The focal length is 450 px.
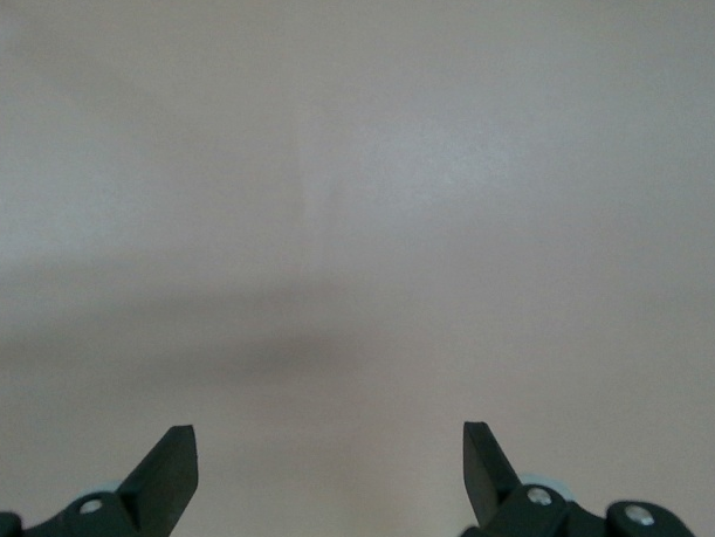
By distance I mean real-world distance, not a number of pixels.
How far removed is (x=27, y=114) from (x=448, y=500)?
0.819 m

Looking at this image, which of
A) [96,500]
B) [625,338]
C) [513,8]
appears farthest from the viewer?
[625,338]

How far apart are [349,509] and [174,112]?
0.628 metres

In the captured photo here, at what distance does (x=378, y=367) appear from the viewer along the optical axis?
65.3 cm

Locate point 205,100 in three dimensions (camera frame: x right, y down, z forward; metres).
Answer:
(-0.208, -0.230, 0.615)

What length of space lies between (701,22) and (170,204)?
751 millimetres

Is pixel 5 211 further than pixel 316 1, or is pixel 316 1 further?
pixel 5 211

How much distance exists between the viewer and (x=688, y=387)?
0.644m

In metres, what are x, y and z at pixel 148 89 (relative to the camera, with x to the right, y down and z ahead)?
(-0.287, -0.245, 0.616)

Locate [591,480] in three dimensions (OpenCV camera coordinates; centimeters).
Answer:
(34.7, 31.4, 66.4)

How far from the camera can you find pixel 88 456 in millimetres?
681

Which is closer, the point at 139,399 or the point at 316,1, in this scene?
the point at 316,1

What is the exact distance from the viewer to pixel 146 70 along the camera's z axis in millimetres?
613

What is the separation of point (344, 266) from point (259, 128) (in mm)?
223

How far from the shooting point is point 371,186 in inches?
24.54

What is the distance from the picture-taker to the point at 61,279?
65.0 centimetres

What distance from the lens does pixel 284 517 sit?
685 millimetres

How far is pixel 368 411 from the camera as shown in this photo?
66.1 cm

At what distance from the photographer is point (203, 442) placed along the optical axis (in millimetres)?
674

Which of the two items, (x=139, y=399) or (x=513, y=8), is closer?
(x=513, y=8)

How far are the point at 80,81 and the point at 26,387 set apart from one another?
0.453m

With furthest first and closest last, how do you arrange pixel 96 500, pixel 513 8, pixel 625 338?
1. pixel 625 338
2. pixel 513 8
3. pixel 96 500

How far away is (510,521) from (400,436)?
1.964ft
